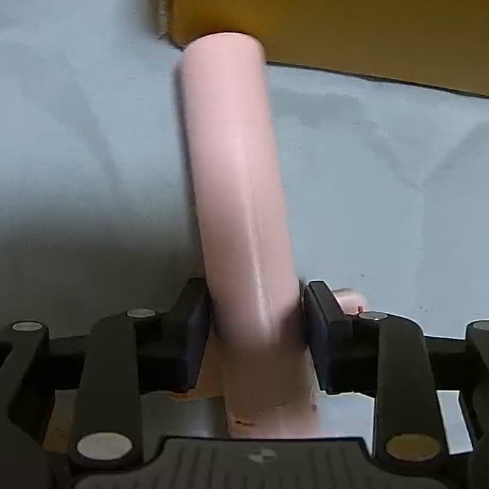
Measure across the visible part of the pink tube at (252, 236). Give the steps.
Physical size ≈ 2.5 cm
Endpoints: (201, 244), (288, 231)
Apparent size = √((288 − 201)² + (244 − 231)²) = 88 px
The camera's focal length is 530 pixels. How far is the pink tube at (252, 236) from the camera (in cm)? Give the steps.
Depth = focal length × physical size ÷ apparent size = 530 × 2.5 ÷ 88 = 15.1 cm
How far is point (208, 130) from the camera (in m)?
0.16
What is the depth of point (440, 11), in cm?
14.2
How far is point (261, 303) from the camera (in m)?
0.14
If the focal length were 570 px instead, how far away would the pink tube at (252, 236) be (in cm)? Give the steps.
Depth = focal length × physical size ÷ apparent size = 570 × 2.5 ÷ 88 = 16.2 cm
